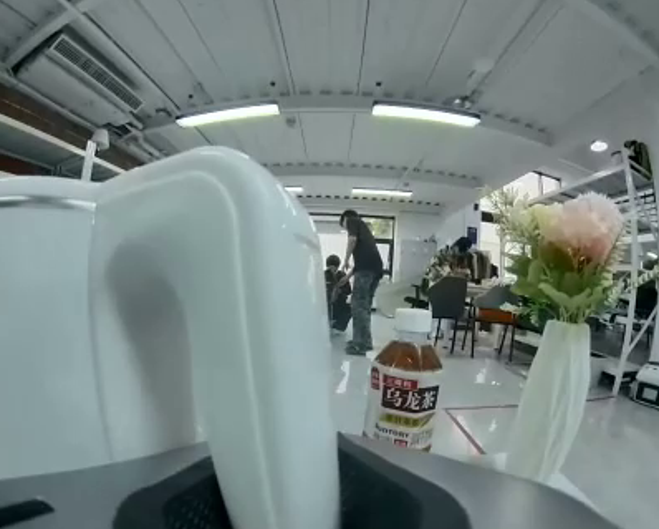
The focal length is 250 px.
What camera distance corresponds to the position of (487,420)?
111.9cm

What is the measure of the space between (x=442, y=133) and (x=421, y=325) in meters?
4.094

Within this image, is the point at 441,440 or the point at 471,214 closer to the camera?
the point at 441,440

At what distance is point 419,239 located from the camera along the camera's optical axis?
5.408m

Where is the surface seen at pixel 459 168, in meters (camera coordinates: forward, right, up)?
(4.371, 2.344, 1.770)

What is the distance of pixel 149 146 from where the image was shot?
9.739 feet

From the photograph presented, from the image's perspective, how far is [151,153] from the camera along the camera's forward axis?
3.122m

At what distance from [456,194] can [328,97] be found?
3526 millimetres

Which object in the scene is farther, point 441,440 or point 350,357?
point 350,357

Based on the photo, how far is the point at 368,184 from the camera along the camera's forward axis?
16.500 ft

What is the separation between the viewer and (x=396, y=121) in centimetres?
330.5

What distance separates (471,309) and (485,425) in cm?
172.1

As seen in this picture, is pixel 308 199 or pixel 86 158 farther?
pixel 308 199

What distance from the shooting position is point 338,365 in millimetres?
2048

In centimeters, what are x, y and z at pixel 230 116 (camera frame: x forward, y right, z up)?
(259.9, -105.2, 171.4)

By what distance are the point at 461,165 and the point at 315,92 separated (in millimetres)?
2848

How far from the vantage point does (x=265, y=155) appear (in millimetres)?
4313

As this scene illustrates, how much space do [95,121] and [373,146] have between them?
12.794ft

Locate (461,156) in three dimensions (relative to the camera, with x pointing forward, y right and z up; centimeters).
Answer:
(396.9, 217.5, 181.2)

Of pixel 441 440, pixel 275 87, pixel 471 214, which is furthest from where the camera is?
pixel 471 214

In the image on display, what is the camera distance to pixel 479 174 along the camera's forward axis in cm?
450.1

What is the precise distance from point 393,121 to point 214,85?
2280 millimetres

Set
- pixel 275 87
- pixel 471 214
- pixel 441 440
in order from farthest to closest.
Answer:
1. pixel 471 214
2. pixel 275 87
3. pixel 441 440
